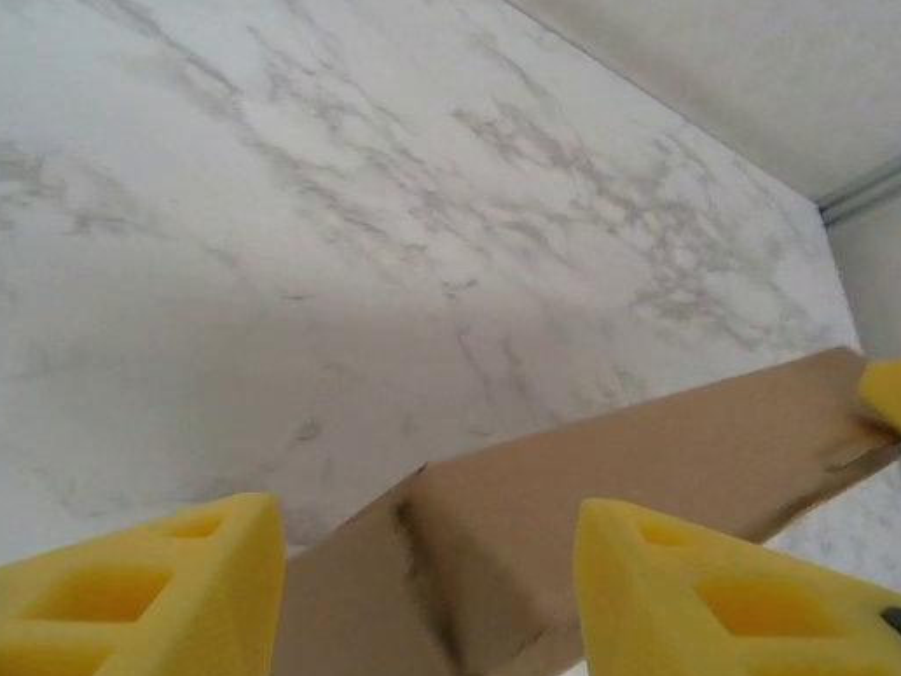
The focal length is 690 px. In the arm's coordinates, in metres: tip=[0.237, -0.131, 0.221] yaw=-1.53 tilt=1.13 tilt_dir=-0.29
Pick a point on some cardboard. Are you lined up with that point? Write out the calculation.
Cardboard: at (430, 613)
Going straight down, the gripper lands at: (100, 629)
Gap right in the image ~ 0.039 m
Gap up in the image ~ -0.004 m
Image right, in the arm's axes = (cos(yaw), sin(yaw)) = (cos(-1.53), sin(-1.53)) = (0.041, -0.999)
Image up, in the arm's axes = (-sin(yaw), cos(yaw)) = (0.999, 0.041)
Move = gap right * image right + gap up * image up = 0.039 * (0.041, -0.999) + (-0.004) * (0.999, 0.041) = (-0.002, -0.039) m
Target = tip + move = (0.237, -0.131) + (-0.002, -0.039) = (0.235, -0.170) m
Length of the move = sqrt((-0.002)**2 + (-0.039)**2) = 0.039 m
Lined up (within 0.02 m)? 0.039 >= 0.02, so no
